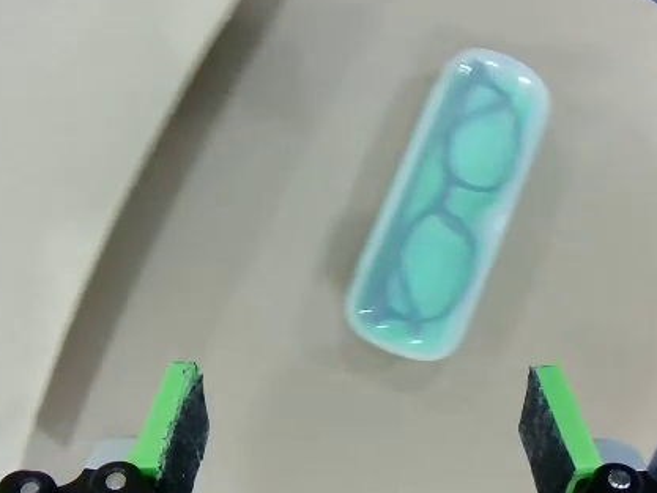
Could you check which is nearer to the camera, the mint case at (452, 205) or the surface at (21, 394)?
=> the surface at (21, 394)
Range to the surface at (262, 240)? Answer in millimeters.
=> 287 millimeters
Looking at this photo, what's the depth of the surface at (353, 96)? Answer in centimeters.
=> 29.0 centimeters
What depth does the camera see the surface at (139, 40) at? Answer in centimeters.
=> 21.9 centimeters
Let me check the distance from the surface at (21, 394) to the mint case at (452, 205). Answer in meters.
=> 0.233 meters
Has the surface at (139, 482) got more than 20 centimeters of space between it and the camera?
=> no
